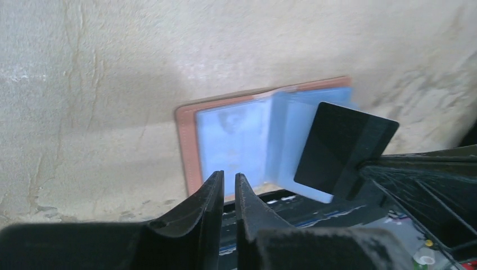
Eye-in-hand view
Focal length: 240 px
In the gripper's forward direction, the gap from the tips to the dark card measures four centimetres.
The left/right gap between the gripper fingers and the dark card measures nine centimetres right.
